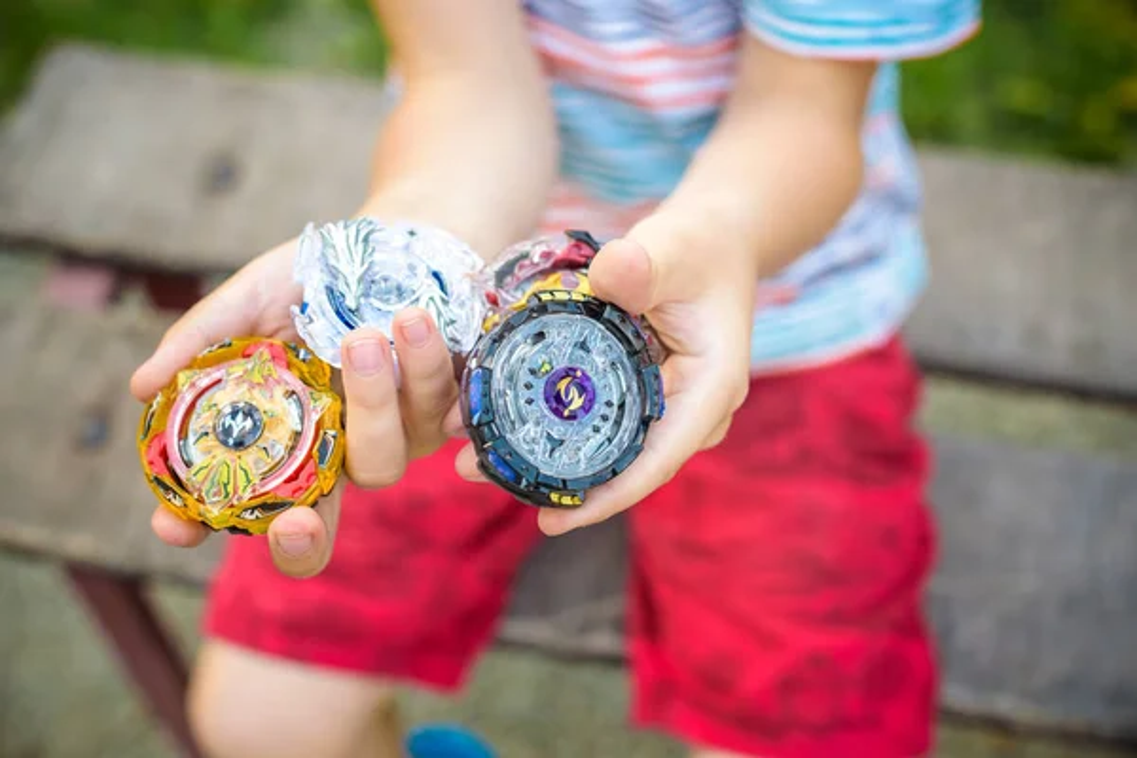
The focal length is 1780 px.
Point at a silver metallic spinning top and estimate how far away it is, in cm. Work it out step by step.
Pixel: (383, 283)
Endpoints: (296, 279), (476, 285)
Span in the image = √((476 − 296)² + (285 − 279)²) = 180 px
Real span ≈ 4.6 cm
Distance = focal length × real span ÷ span in the image = 1780 × 4.6 ÷ 180 = 45.5 cm
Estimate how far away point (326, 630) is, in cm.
57.9
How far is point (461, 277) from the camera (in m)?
0.459
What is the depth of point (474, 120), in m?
0.559
